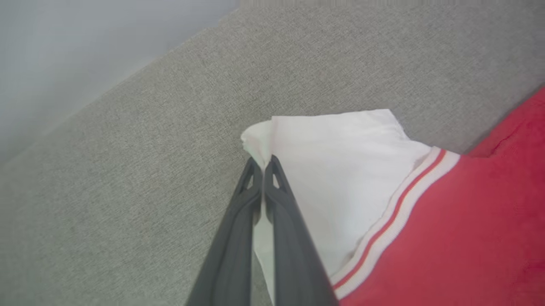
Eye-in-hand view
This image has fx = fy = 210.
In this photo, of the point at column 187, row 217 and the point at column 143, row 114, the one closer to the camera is the point at column 187, row 217.
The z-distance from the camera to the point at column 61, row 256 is 6 inches.
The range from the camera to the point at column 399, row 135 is 6 inches.
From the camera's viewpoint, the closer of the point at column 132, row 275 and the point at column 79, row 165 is the point at column 132, row 275.
